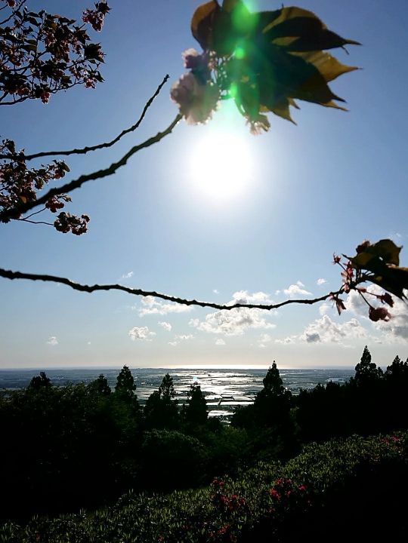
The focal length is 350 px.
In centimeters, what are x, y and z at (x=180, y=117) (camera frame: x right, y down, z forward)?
(-5, -36, 82)

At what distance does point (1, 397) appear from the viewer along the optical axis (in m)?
16.7

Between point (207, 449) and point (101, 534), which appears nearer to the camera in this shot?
point (101, 534)

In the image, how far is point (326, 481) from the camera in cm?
844

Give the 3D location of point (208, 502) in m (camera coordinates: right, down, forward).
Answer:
(0.10, 5.61, 8.59)

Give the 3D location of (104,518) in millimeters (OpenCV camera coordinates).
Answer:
(-2502, 6231, 8938)

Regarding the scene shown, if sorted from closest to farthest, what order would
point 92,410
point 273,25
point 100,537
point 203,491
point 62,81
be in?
point 273,25, point 62,81, point 100,537, point 203,491, point 92,410

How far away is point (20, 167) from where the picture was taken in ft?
9.72

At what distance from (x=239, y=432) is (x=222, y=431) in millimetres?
2091

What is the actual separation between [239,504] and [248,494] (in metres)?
1.21

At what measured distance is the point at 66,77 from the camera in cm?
348

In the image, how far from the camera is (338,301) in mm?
1194

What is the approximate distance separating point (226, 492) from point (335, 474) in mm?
2845

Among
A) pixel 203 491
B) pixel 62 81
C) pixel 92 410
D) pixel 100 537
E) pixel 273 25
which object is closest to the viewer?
pixel 273 25

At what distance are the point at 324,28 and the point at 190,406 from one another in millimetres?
39751

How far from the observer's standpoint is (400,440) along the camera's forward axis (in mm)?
14367

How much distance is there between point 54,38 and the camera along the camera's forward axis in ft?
11.7

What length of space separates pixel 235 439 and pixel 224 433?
143 cm

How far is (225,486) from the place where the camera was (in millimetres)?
10336

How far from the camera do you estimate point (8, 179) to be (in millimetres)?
3191

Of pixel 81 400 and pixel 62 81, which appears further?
pixel 81 400

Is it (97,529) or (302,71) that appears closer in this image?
(302,71)

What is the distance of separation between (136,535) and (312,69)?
29.4ft
